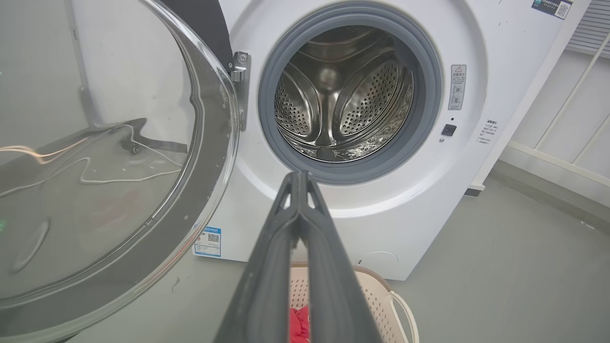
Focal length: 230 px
**Question:** i need the depth for the spot at <328, 25>
Measure in cm. Roughly is fine.
**Answer:** 37 cm

**Question:** i need the depth for the spot at <243, 77>
Measure in cm. Roughly is fine.
**Answer:** 40 cm

**Question:** i need the depth for the spot at <247, 196>
Measure in cm. Roughly is fine.
**Answer:** 51 cm

**Question:** i need the depth for the spot at <299, 316>
Measure in cm. Roughly is fine.
**Answer:** 49 cm

